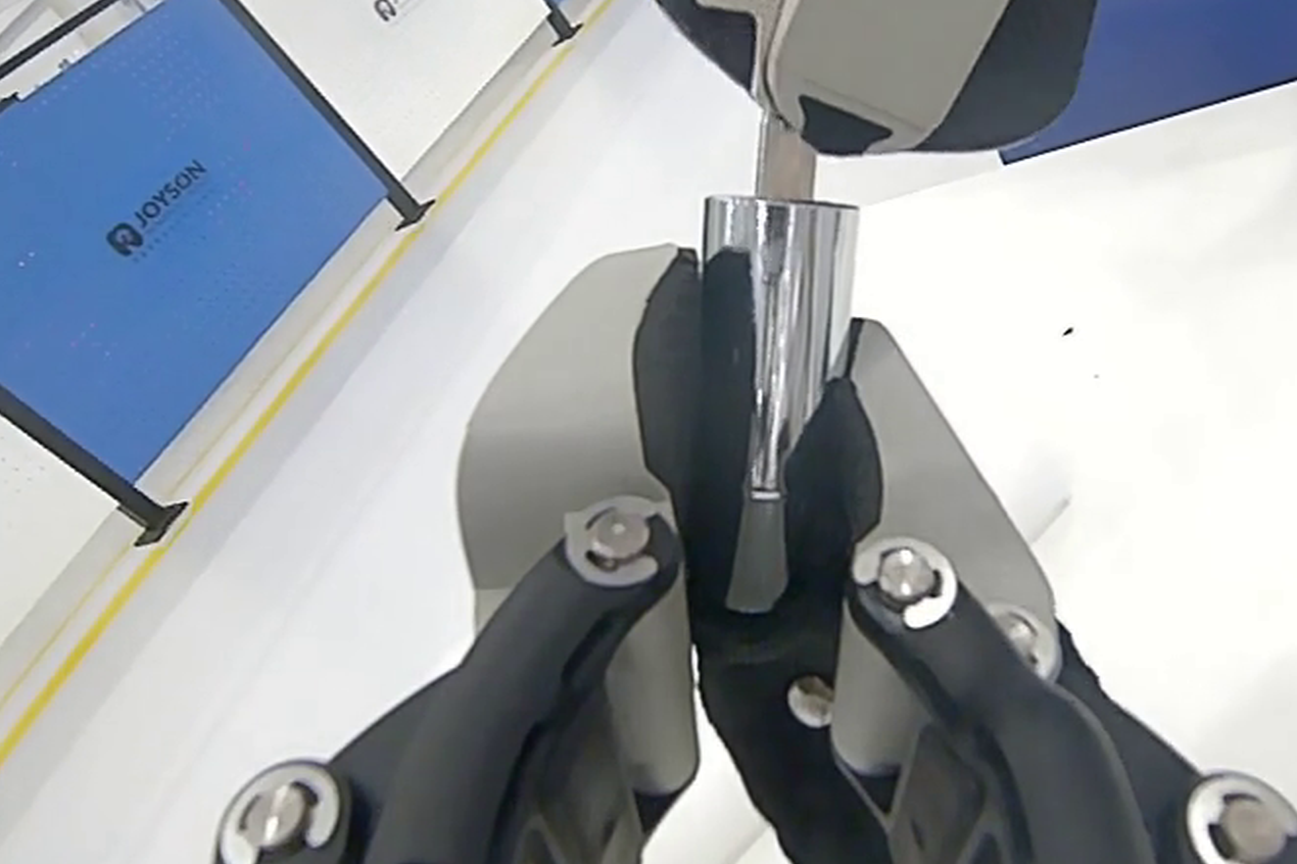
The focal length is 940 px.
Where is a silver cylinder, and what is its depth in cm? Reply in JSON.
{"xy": [796, 247], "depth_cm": 10.6}
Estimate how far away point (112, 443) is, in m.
2.639
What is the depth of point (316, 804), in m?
0.073
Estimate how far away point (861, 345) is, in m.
0.117
